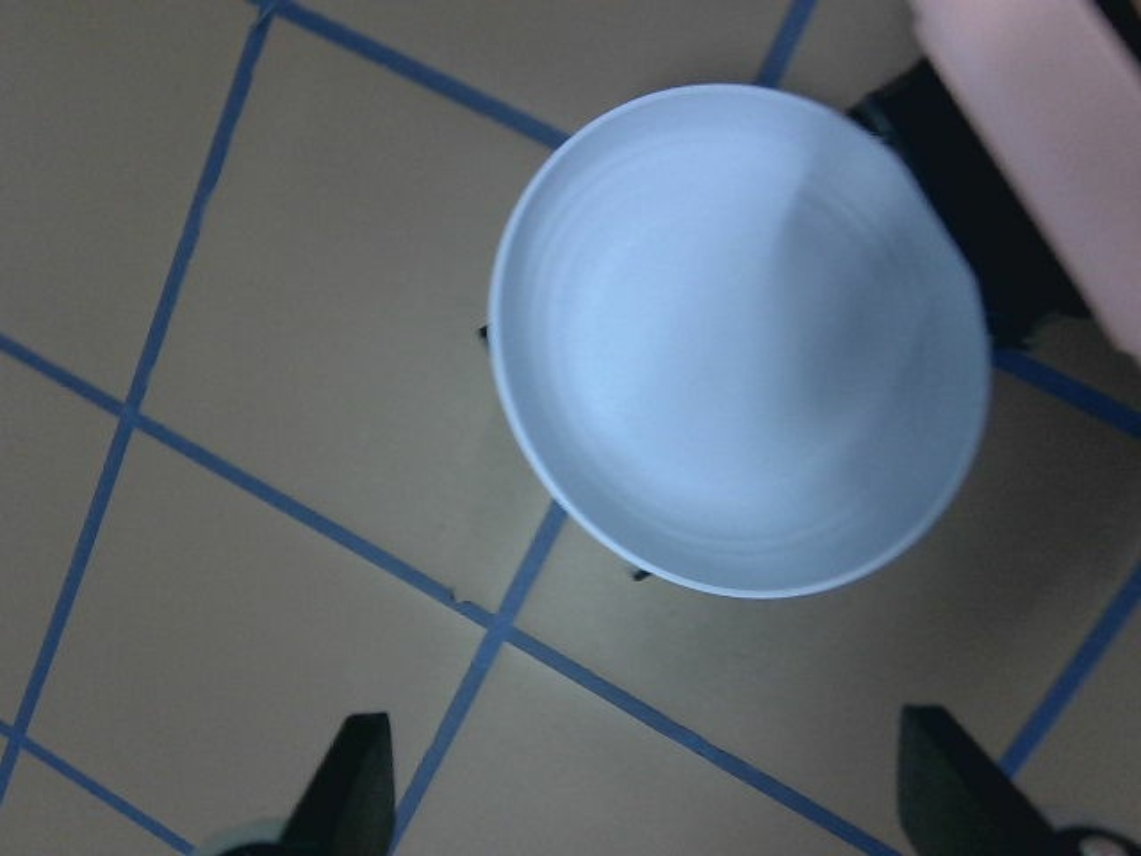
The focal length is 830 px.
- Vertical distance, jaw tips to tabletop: 9.1 in.
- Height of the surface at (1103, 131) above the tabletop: 4.1 in.
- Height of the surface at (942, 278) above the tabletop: 0.8 in.
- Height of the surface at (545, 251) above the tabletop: 0.7 in.
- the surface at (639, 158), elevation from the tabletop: 0.7 in.
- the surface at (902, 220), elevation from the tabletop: 0.6 in.
